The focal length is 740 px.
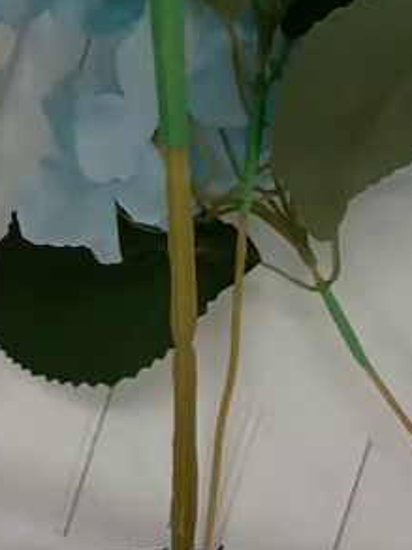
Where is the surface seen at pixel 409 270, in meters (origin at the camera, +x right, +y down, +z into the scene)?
(0.085, -0.002, 0.313)

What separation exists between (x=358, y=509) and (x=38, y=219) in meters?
0.183

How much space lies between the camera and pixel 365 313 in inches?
12.31

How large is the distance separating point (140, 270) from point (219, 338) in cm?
5.1

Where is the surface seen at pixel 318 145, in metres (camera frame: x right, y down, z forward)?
(0.037, -0.042, 0.239)

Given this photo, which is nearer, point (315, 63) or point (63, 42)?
point (315, 63)

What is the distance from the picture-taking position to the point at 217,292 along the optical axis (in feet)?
0.959

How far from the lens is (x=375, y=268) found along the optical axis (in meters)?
0.311

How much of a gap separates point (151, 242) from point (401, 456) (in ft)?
0.465

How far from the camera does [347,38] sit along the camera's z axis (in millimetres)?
211

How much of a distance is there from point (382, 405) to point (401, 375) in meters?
0.015

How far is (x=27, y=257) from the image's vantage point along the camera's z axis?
0.936ft

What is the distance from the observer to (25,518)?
12.17 inches

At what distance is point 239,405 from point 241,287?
0.162 feet

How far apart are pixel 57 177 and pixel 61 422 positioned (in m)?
0.115

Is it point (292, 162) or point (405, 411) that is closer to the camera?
point (292, 162)

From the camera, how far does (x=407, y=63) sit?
0.707 ft

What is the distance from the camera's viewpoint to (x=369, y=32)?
20.9 cm

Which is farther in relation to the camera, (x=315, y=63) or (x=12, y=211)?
(x=12, y=211)

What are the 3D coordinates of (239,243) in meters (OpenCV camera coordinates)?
(0.013, -0.012, 0.281)

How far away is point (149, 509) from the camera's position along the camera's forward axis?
0.313m
